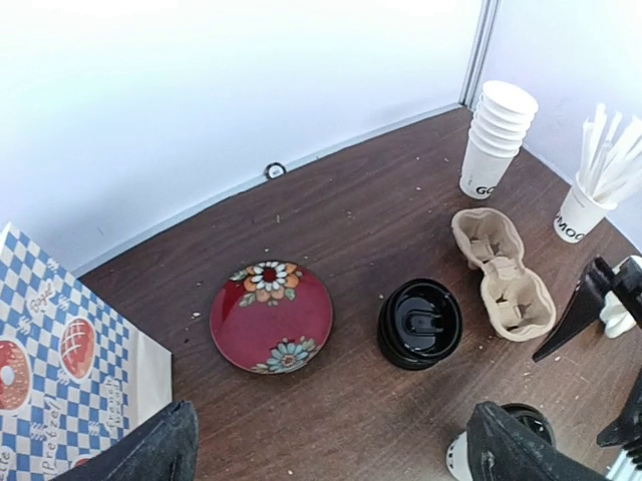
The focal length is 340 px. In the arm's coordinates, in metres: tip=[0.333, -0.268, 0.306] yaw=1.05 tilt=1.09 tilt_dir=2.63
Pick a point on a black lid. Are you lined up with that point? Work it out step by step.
Black lid: pixel (419, 318)
Spot straight below the gripper: (335, 463)
Gap right in the image ≈ 0.089 m
Gap up in the image ≈ 0.144 m
Image right, in the arm's axes = (cos(yaw), sin(yaw)) = (cos(1.05), sin(1.05)) = (0.498, 0.867)
Image up, in the arm's axes = (-sin(yaw), cos(yaw)) = (-0.867, 0.498)
Move = gap right * image right + gap up * image up = 0.089 * (0.498, 0.867) + 0.144 * (-0.867, 0.498) = (-0.081, 0.149) m
Target = tip + move = (0.333, -0.268) + (-0.081, 0.149) = (0.252, -0.119) m
Distance to move = sqrt((-0.081)^2 + 0.149^2) = 0.170 m
Lined up (within 0.02 m)? 0.170 >= 0.02, so no
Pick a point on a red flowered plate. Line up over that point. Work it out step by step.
Red flowered plate: pixel (271, 320)
Spot straight below the gripper: (335, 463)
Gap right in the image ≈ -0.083 m
Gap up in the image ≈ 0.174 m
Image right, in the arm's axes = (cos(yaw), sin(yaw)) = (cos(1.05), sin(1.05)) = (0.498, 0.867)
Image up, in the arm's axes = (-sin(yaw), cos(yaw)) = (-0.867, 0.498)
Move = gap right * image right + gap up * image up = -0.083 * (0.498, 0.867) + 0.174 * (-0.867, 0.498) = (-0.192, 0.015) m
Target = tip + move = (0.333, -0.268) + (-0.192, 0.015) = (0.141, -0.253) m
Distance to move = sqrt((-0.192)^2 + 0.015^2) = 0.193 m
Lined up already (within 0.02 m)? 0.193 >= 0.02, so no
